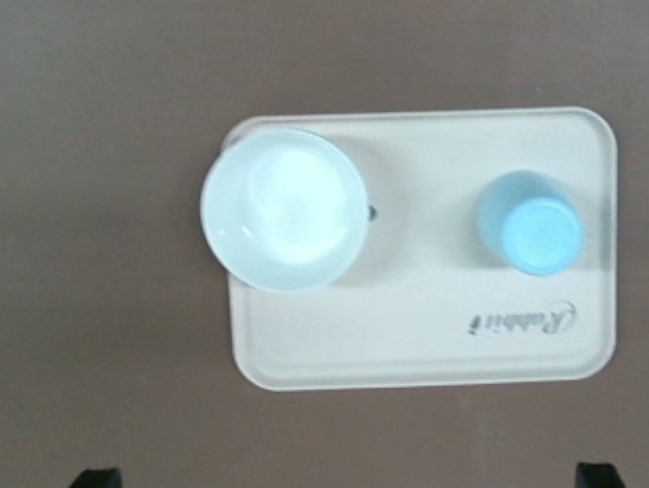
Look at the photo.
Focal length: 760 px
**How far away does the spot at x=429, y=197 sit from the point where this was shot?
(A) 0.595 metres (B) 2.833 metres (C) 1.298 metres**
A

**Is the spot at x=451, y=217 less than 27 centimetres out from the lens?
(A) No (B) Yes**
A

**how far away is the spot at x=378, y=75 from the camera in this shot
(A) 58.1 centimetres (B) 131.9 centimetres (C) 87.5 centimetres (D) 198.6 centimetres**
A

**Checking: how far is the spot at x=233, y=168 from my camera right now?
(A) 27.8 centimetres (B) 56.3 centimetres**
B

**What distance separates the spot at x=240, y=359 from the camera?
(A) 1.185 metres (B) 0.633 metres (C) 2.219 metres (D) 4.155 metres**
B

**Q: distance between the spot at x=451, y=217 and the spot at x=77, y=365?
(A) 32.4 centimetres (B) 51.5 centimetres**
A

